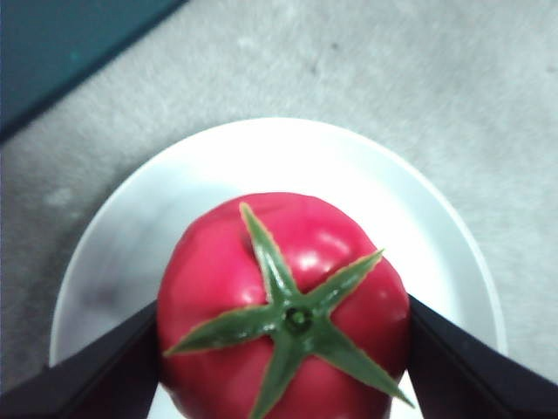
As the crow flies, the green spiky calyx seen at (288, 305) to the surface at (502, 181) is 7.7 inches.
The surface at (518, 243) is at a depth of 9.0 inches.
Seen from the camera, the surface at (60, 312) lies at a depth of 5.6 inches.
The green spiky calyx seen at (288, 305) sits 4.0 inches from the camera.
